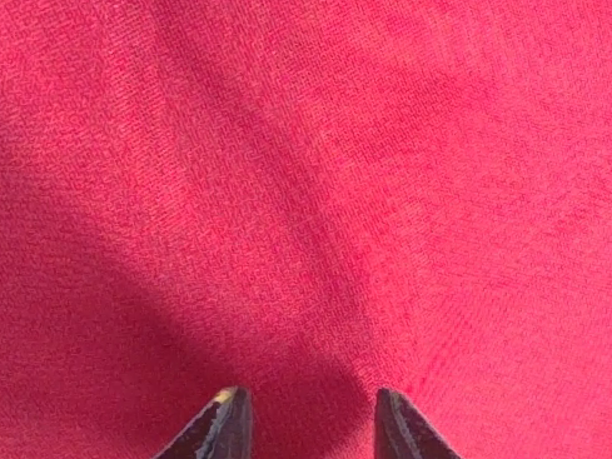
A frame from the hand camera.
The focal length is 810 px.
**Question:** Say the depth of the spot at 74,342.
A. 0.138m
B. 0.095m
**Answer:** A

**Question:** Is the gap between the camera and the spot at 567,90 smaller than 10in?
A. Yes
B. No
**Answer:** A

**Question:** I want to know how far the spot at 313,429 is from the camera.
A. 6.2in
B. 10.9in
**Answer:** A

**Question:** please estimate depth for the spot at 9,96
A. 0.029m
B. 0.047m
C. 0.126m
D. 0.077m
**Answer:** C

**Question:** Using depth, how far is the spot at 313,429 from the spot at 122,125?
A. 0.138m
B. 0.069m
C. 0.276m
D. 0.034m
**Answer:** B

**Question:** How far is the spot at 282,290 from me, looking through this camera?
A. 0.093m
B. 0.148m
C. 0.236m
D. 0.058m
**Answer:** B

